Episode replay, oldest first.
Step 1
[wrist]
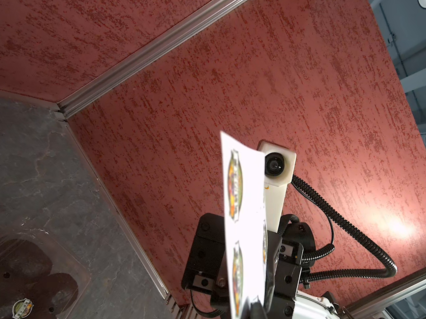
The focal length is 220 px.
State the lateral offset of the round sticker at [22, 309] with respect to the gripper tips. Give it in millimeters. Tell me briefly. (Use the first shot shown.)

284 millimeters to the left, more or less.

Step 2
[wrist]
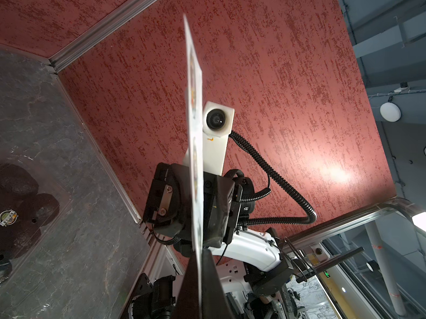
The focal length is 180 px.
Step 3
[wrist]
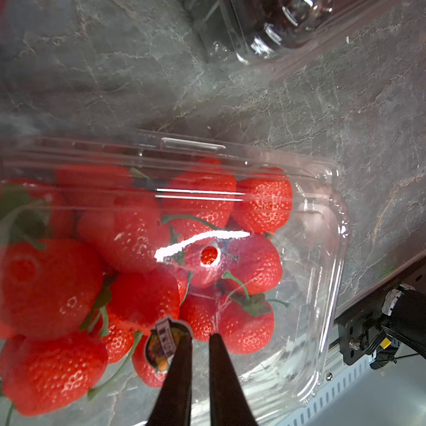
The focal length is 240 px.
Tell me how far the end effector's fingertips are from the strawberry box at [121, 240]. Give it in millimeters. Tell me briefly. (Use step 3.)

54 millimeters, roughly.

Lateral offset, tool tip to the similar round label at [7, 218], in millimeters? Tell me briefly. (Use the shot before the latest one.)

294 millimeters to the left or so.

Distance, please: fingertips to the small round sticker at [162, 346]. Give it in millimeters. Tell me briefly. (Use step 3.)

roughly 15 millimeters

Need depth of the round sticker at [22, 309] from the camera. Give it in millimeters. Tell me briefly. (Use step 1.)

Estimated at 284 millimeters.

